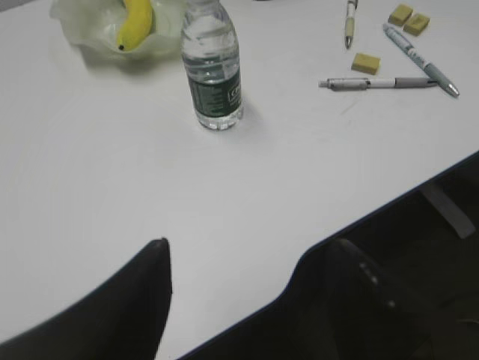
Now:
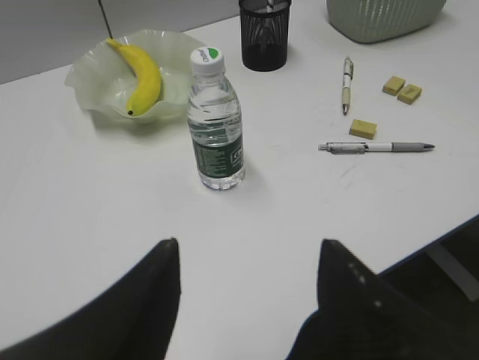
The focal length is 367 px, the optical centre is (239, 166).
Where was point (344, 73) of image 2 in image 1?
[348, 1]
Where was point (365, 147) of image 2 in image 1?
[367, 83]
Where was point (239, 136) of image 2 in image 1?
[237, 71]
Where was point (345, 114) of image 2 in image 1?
[348, 47]
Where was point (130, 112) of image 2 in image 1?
[121, 47]
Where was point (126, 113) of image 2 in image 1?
[116, 48]
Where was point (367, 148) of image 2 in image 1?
[369, 84]
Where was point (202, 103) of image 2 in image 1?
[197, 35]
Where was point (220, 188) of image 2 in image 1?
[218, 128]
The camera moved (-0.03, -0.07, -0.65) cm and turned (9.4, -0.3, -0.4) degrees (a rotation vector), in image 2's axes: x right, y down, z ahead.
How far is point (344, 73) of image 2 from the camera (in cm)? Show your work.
Match in image 1: (348, 1)
Lens distortion: small
With the camera's turn undone = (348, 1) rotated by (-9.4, 0.3, 0.4) degrees = (345, 69)
Parallax in y = 69 - 73 = -4 px, too small to triangulate
Depth ≈ 58.6 cm
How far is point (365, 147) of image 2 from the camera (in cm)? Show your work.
Match in image 1: (367, 83)
Lens distortion: small
With the camera's turn undone = (367, 83) rotated by (-9.4, 0.3, 0.4) degrees = (367, 145)
Parallax in x = 367 - 365 = 2 px, too small to triangulate
Depth ≈ 47.9 cm
